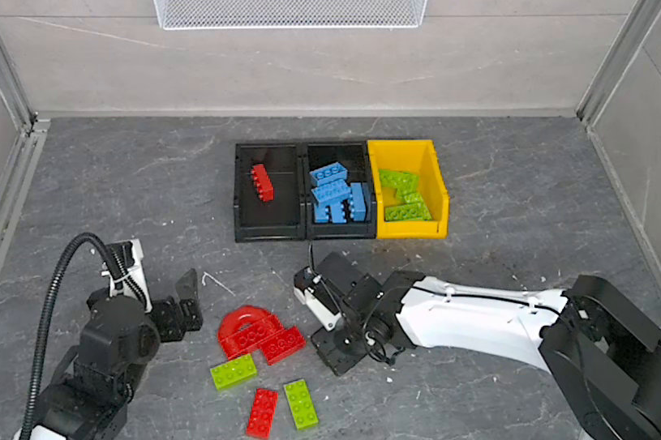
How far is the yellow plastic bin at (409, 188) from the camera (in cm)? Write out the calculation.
Physical size ≈ 19.7 cm
Edge pixels: (403, 135), (415, 240)
Size in pixels = √((415 − 403)² + (240 − 135)²) = 106 px
Focal length ≈ 590 px
Depth = focal length × physical size / size in pixels = 590 × 19.7 / 106 = 109.7 cm
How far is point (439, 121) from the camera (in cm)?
122.0
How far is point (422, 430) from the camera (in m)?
0.836
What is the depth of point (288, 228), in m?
1.010
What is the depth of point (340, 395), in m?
0.867
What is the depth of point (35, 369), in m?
0.568
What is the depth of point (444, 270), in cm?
100.8
